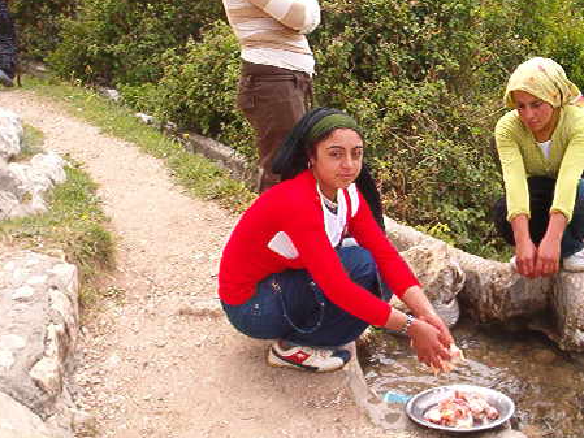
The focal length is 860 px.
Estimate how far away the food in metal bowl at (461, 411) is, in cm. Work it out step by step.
Edge pixels: (426, 410), (499, 416)
Physical size: about 29.5 cm
Size in pixels = sqrt((499 - 426)^2 + (416 - 410)^2) = 73 px
Depth = focal length * physical size / size in pixels = 860 * 29.5 / 73 = 347.5 cm
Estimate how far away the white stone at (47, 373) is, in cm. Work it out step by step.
Edge pixels: (47, 356), (47, 395)
Physical size: about 14.8 cm
Size in pixels = 395 - 356 = 39 px
Depth = focal length * physical size / size in pixels = 860 * 14.8 / 39 = 326.4 cm
